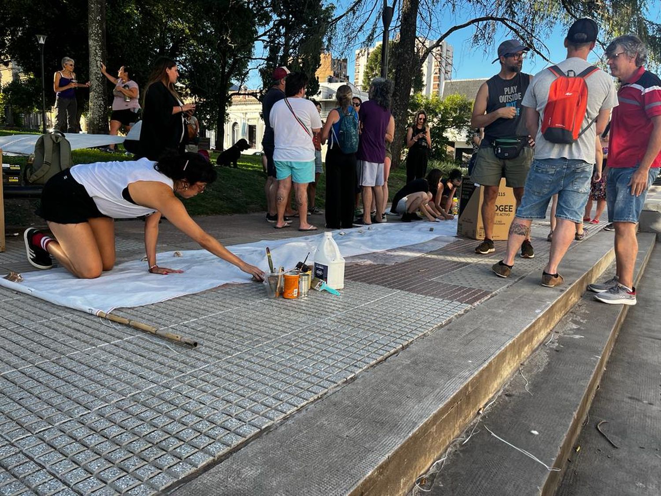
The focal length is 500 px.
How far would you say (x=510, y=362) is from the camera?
2635 millimetres

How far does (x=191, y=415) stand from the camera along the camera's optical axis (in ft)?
5.73

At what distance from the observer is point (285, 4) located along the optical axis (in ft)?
76.6

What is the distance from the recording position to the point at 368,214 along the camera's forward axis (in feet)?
24.1

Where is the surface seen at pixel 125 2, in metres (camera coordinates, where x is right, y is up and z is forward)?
(-7.88, 9.45, 19.31)

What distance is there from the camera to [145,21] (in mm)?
20750

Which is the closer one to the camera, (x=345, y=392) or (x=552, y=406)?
(x=345, y=392)

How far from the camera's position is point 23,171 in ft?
16.9

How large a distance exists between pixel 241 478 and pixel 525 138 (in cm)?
453

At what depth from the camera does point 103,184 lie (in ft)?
11.2

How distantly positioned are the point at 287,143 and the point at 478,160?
231cm

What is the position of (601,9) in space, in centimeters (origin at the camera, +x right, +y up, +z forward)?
(696, 612, 1287)

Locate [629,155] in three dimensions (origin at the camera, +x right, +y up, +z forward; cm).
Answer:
(233, 72, 392)

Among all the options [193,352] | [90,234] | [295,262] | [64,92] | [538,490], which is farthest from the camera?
[64,92]

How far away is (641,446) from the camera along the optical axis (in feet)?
7.61

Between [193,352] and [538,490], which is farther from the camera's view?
[193,352]

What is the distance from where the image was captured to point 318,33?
43.6 ft

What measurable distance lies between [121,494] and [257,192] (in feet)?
25.8

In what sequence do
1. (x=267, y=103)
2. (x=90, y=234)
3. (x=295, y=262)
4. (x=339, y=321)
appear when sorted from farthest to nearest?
(x=267, y=103)
(x=295, y=262)
(x=90, y=234)
(x=339, y=321)

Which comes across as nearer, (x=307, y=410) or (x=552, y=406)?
(x=307, y=410)

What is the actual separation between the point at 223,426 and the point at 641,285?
5.69 m

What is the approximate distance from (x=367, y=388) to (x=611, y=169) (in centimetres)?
324

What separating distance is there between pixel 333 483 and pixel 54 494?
2.44ft
